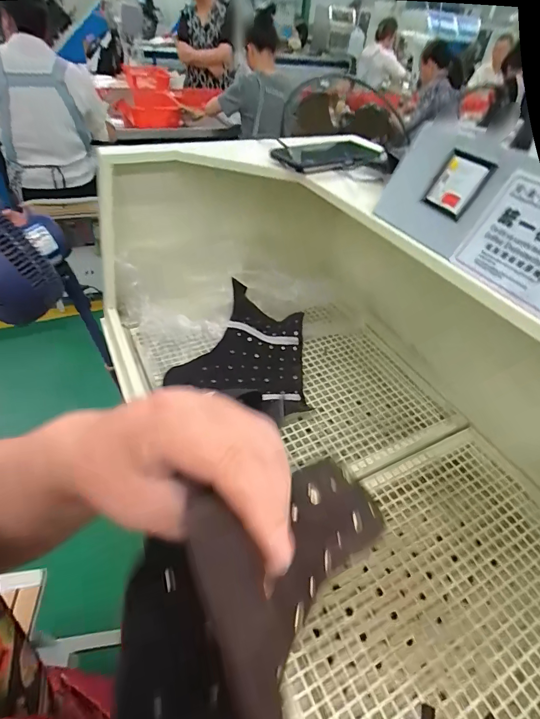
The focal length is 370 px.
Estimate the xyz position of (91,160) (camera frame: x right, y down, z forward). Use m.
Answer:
(-0.720, -0.803, 1.497)

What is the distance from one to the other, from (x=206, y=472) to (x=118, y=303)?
2.139 feet

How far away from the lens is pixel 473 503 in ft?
1.634

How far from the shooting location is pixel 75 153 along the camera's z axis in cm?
148.4

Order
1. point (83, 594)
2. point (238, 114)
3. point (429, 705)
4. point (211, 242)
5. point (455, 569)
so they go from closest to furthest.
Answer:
point (429, 705) < point (455, 569) < point (83, 594) < point (211, 242) < point (238, 114)

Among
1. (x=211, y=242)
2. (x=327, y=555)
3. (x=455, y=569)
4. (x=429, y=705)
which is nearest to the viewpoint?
(x=327, y=555)

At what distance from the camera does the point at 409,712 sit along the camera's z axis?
344 millimetres

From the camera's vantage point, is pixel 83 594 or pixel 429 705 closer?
pixel 429 705

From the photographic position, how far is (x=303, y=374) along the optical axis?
2.128ft

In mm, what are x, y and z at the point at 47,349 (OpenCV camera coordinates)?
(-1041, -47, 1734)

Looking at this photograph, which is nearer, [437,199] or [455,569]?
[437,199]

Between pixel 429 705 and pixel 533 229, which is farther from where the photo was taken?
pixel 429 705

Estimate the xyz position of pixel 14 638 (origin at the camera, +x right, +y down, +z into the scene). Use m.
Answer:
(-0.131, 0.143, 0.190)

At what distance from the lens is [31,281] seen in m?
0.717

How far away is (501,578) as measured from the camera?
1.425ft

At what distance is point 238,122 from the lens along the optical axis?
2.006 meters

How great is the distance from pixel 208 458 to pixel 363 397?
1.708 feet

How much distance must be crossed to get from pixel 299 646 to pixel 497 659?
204 millimetres

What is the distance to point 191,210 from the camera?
659mm

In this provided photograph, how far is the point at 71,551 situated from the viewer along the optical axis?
20.17 inches

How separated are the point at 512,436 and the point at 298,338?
1.521ft

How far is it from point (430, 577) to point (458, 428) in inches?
9.85

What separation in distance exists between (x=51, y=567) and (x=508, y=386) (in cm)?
81.2
